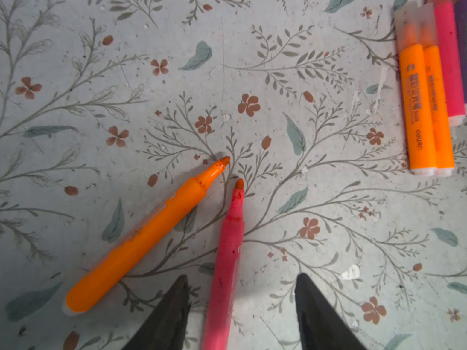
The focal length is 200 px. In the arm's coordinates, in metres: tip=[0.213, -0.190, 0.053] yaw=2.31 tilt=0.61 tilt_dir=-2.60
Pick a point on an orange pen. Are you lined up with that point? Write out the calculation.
Orange pen: pixel (85, 294)
Where the gripper would land if lowered straight down: (233, 266)
Offset right in the picture ≈ -0.082 m
Offset up in the picture ≈ -0.011 m
Picture right, in the arm's axes = (cos(yaw), sin(yaw)) = (cos(2.31), sin(2.31)) = (-0.674, 0.739)
Picture up, in the arm's axes = (-sin(yaw), cos(yaw)) = (-0.739, -0.674)
Move = offset right * picture right + offset up * picture up = -0.082 * (-0.674, 0.739) + (-0.011) * (-0.739, -0.674) = (0.063, -0.053) m
Goal = tip + move = (0.213, -0.190) + (0.063, -0.053) = (0.276, -0.243) m
Distance to move = sqrt(0.063^2 + (-0.053)^2) = 0.082 m
Lined up (within 0.02 m)? 0.082 >= 0.02, so no
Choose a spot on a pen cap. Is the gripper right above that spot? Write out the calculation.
Pen cap: pixel (408, 27)
Where the gripper would land if lowered straight down: (233, 266)
Offset right in the picture ≈ 0.144 m
Offset up in the picture ≈ 0.169 m
Picture right, in the arm's axes = (cos(yaw), sin(yaw)) = (cos(2.31), sin(2.31)) = (-0.674, 0.739)
Picture up, in the arm's axes = (-sin(yaw), cos(yaw)) = (-0.739, -0.674)
Move = offset right * picture right + offset up * picture up = 0.144 * (-0.674, 0.739) + 0.169 * (-0.739, -0.674) = (-0.222, -0.007) m
Goal = tip + move = (0.213, -0.190) + (-0.222, -0.007) = (-0.009, -0.197) m
Distance to move = sqrt((-0.222)^2 + (-0.007)^2) = 0.222 m
Lined up (within 0.02 m)? 0.222 >= 0.02, so no
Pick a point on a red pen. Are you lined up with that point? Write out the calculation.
Red pen: pixel (218, 315)
Where the gripper would land if lowered straight down: (233, 266)
Offset right in the picture ≈ -0.009 m
Offset up in the picture ≈ -0.027 m
Picture right, in the arm's axes = (cos(yaw), sin(yaw)) = (cos(2.31), sin(2.31)) = (-0.674, 0.739)
Picture up, in the arm's axes = (-sin(yaw), cos(yaw)) = (-0.739, -0.674)
Move = offset right * picture right + offset up * picture up = -0.009 * (-0.674, 0.739) + (-0.027) * (-0.739, -0.674) = (0.026, 0.012) m
Goal = tip + move = (0.213, -0.190) + (0.026, 0.012) = (0.239, -0.178) m
Distance to move = sqrt(0.026^2 + 0.012^2) = 0.029 m
Lined up (within 0.02 m)? 0.029 >= 0.02, so no
